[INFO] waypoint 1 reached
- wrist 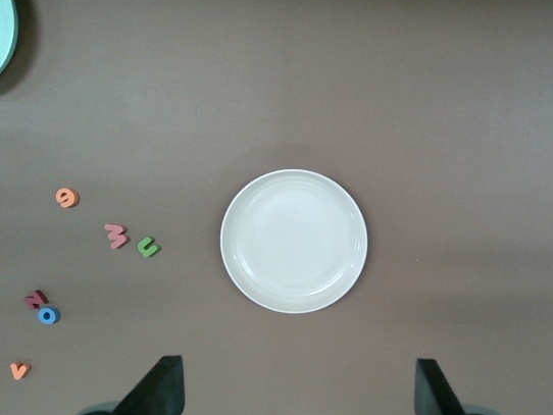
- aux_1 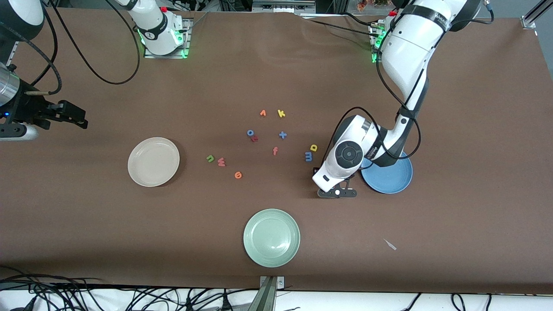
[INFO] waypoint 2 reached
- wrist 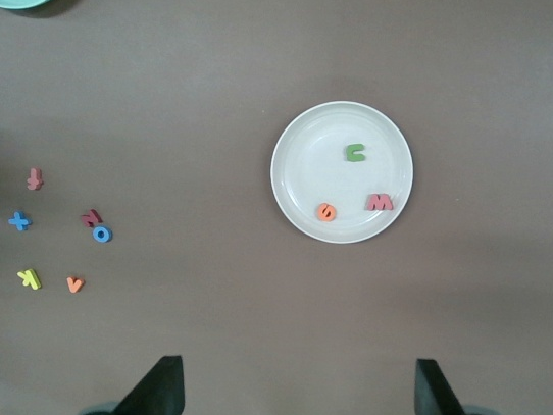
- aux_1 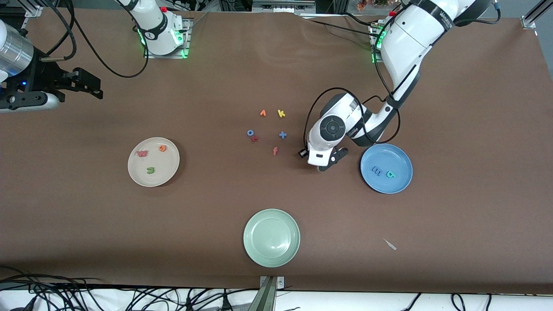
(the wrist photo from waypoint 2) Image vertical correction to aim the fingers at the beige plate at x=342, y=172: up
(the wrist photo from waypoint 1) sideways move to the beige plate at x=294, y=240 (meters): 0.034 left
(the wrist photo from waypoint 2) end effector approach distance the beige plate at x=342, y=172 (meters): 0.417
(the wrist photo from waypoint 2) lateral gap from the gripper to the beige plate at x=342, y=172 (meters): 0.034 right
